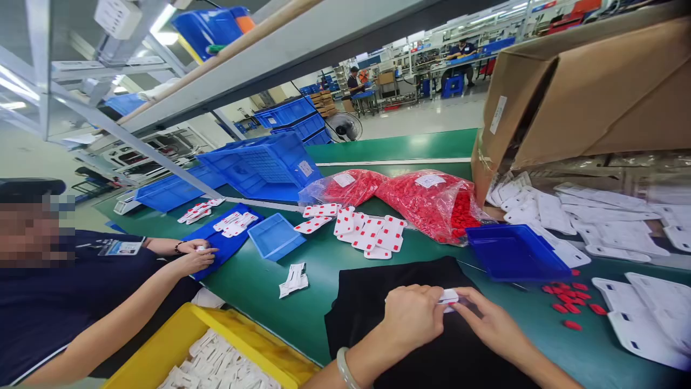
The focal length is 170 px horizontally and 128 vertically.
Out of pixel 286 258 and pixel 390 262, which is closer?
pixel 390 262

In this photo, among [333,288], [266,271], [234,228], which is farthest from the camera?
[234,228]

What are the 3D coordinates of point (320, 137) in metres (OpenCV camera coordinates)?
(-0.285, -0.794, 1.723)

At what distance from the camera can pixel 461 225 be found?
1.491ft

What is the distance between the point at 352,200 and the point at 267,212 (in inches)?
16.66

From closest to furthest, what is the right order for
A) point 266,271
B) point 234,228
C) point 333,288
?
point 333,288
point 266,271
point 234,228

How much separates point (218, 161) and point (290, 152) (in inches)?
18.32

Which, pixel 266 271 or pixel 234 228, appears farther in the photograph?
pixel 234 228

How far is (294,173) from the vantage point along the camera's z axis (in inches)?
24.36

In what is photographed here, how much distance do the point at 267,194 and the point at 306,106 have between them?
1169 mm

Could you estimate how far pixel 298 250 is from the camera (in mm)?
547

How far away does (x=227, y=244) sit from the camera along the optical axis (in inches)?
26.35

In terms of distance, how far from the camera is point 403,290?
292 mm

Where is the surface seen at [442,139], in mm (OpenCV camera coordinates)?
(3061, -2418, 5487)

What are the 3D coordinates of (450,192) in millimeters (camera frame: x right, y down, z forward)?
(259, -11, 430)

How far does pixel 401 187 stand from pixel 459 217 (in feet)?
0.647

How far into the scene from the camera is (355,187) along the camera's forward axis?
0.651 m

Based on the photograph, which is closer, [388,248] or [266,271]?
[388,248]

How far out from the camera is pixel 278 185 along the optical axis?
3.447ft

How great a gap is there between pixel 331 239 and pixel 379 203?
24.4cm

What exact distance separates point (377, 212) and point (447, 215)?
0.232m

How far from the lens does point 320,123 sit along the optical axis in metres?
1.672

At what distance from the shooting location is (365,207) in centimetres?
63.0
